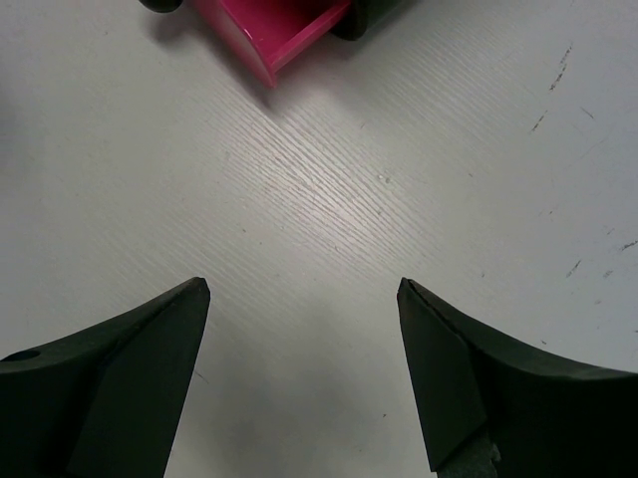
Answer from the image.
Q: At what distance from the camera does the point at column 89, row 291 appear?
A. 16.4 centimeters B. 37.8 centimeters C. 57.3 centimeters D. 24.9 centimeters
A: D
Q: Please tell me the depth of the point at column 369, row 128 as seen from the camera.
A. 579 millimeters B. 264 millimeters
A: B
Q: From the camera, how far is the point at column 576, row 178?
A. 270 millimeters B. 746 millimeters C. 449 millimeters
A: A
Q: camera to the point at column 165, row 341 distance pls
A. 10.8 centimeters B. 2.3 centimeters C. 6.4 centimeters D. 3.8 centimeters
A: A
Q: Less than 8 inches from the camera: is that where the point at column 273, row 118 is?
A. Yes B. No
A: B
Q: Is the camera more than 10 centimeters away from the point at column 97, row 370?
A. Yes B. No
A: B
